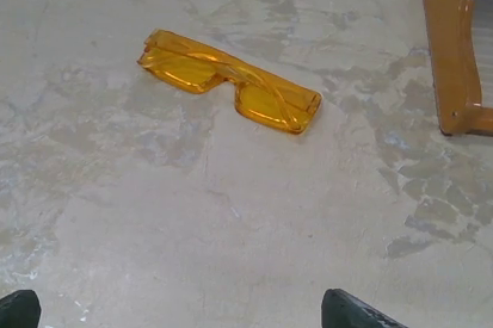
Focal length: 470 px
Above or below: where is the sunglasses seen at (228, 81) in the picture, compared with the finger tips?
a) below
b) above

b

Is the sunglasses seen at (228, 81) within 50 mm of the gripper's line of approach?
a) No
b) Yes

a

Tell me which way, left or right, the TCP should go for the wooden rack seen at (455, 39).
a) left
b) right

b

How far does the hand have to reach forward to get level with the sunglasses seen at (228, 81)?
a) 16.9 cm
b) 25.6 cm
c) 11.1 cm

b

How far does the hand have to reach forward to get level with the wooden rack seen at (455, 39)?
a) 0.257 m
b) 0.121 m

a

